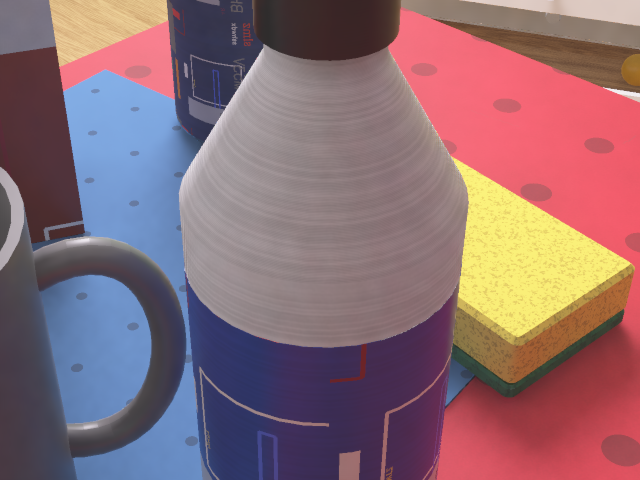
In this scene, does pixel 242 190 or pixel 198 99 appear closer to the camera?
pixel 242 190

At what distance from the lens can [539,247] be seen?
39.0 centimetres

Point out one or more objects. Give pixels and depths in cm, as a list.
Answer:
- mug (30, 358): 26.5 cm

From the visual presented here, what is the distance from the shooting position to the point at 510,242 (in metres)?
0.392

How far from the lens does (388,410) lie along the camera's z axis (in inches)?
9.84

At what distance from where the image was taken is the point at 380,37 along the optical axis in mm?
212

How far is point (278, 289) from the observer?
22.4 cm

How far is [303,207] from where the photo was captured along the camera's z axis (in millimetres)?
220

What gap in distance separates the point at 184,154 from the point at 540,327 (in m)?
0.196

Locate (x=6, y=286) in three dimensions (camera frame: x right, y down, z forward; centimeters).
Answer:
(-7.1, 1.1, 24.6)

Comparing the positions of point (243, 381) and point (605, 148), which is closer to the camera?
point (243, 381)

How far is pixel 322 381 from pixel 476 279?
148 millimetres

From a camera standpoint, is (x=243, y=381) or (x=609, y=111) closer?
(x=243, y=381)

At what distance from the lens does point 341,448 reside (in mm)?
253

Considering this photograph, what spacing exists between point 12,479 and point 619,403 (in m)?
0.205

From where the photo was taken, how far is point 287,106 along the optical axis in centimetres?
21.8

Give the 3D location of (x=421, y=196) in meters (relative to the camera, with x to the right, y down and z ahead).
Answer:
(0.021, -0.009, 0.227)

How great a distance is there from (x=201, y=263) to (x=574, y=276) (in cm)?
18.2
